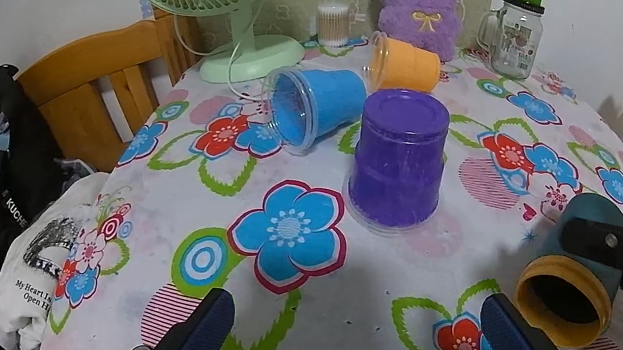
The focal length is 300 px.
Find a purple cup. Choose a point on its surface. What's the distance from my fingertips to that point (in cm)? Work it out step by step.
Where the fingertips would meet: pixel (354, 282), depth ~ 13.1 cm
Purple cup: pixel (399, 163), depth ~ 17.1 cm
Ahead = object depth - fingertip depth = 17.1 - 13.1 = 4.0 cm
Right of the fingertips ~ 2.6 cm
Down from the fingertips ~ -5.9 cm
Straight-line distance = sqrt(ahead**2 + right**2 + down**2) = sqrt(4.0**2 + 2.6**2 + (-5.9)**2) = 7.6 cm
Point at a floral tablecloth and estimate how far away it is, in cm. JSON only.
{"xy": [304, 304], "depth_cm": 17.3}
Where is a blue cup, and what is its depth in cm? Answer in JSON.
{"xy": [311, 110], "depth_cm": 22.4}
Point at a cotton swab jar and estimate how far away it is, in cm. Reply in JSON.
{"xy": [333, 25], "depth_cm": 43.5}
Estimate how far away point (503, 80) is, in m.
0.41
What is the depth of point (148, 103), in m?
0.51
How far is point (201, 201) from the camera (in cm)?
22.5
